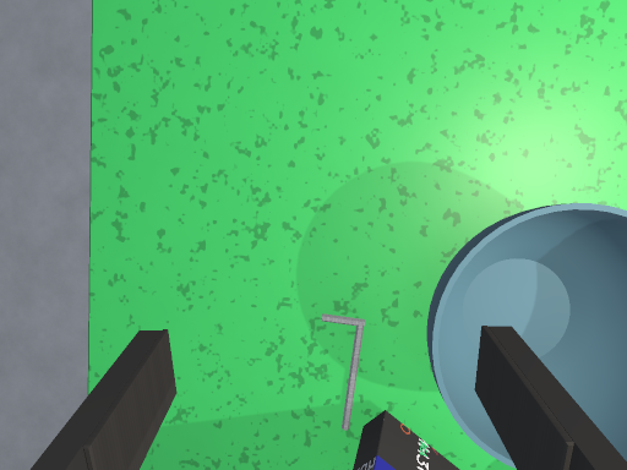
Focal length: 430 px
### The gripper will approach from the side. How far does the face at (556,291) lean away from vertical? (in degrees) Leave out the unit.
90

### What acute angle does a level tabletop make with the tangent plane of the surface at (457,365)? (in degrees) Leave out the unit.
53

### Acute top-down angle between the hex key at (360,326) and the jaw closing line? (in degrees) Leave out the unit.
81

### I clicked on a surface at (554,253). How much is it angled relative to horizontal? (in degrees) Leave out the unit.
45

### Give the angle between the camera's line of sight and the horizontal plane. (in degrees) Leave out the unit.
85

